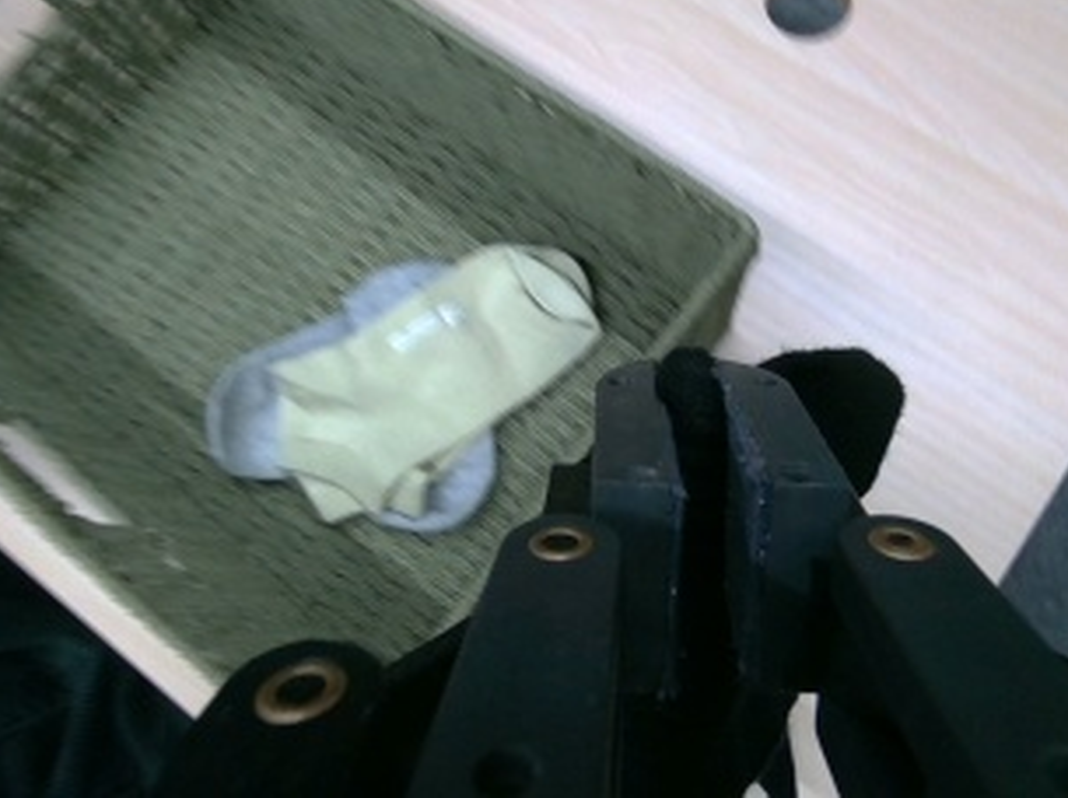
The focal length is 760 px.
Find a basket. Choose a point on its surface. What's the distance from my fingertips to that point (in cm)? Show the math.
Where the fingertips would meet: pixel (678, 422), depth: about 11.2 cm
Basket: pixel (250, 138), depth: about 44.7 cm
Forward = object depth - fingertip depth = 44.7 - 11.2 = 33.5 cm
Right of the fingertips: about -22.6 cm
Down from the fingertips: about -14.8 cm
Total distance = sqrt(forward^2 + right^2 + down^2) = sqrt(33.5^2 + (-22.6)^2 + (-14.8)^2) = 43.0 cm
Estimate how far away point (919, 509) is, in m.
0.381
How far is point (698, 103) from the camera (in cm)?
43.4
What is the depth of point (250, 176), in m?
0.441
